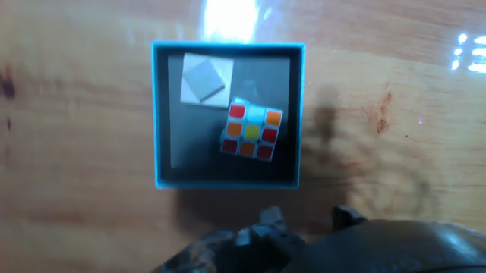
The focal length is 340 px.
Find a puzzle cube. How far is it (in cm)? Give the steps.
Position in the image: (250, 133)
Edges: (244, 156), (257, 105)
Size in the image = √((257 − 244)² + (156 − 105)²) = 53 px
Physical size ≈ 5.4 cm
Distance = focal length × physical size / size in the image = 340 × 5.4 / 53 = 34.6 cm
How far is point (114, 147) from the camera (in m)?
0.414
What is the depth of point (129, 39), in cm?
39.0
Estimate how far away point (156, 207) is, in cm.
43.2
